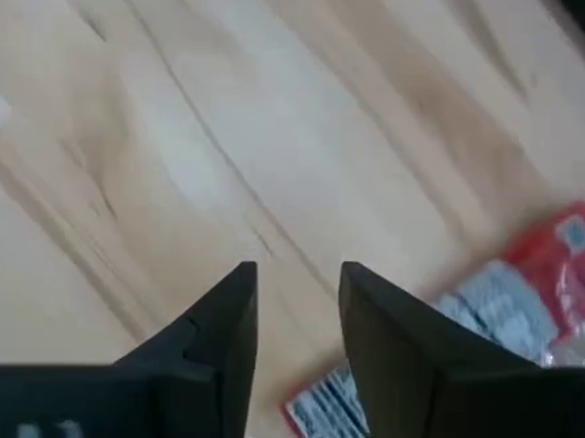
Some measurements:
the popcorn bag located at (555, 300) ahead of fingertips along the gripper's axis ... 2.0 inches.
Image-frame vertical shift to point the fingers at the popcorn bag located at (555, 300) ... Down.
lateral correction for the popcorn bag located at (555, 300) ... Right: 4.2 inches.
